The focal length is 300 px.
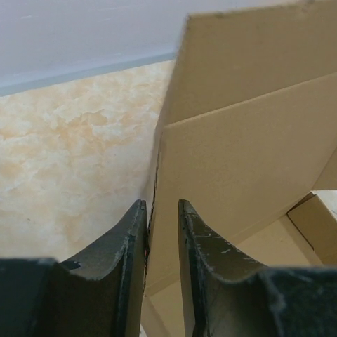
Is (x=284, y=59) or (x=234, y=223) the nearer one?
(x=284, y=59)

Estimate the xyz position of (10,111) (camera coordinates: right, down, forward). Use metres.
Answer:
(-0.214, -0.078, 0.404)

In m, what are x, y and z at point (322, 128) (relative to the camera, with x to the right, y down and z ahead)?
(0.136, -0.036, 0.271)

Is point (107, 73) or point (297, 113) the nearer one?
point (297, 113)

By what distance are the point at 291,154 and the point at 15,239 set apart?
29.6 cm

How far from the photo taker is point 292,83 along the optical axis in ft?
0.621

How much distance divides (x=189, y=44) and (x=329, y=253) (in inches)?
15.18

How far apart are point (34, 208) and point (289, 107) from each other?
29.0 centimetres

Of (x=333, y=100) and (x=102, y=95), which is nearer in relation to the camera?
(x=333, y=100)

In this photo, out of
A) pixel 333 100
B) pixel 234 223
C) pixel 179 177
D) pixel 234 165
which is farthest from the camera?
pixel 234 223

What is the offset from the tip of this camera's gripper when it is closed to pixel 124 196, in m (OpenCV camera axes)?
(-0.053, 0.016, 0.238)

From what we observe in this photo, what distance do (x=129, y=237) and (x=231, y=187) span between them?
161 millimetres

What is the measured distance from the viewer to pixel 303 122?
0.239 metres

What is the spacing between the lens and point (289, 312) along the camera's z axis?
0.106 feet

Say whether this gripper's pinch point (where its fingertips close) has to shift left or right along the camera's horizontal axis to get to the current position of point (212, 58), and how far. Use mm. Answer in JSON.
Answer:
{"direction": "right", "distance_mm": 23}

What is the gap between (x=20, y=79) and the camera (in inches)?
17.35

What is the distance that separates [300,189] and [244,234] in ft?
0.285

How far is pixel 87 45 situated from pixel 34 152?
0.646ft

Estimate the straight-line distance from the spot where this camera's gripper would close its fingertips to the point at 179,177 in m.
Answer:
0.041

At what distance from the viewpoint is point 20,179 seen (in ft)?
1.181

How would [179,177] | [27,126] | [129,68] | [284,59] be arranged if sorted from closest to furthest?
[284,59] → [179,177] → [27,126] → [129,68]

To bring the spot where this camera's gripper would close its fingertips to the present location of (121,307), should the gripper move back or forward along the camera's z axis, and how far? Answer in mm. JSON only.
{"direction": "back", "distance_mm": 75}

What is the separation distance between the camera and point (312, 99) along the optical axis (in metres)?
0.221

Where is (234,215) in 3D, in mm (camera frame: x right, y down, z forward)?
(65, 46, 300)

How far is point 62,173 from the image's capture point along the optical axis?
14.92 inches

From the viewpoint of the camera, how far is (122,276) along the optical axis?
0.255 ft

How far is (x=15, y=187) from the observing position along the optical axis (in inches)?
13.92
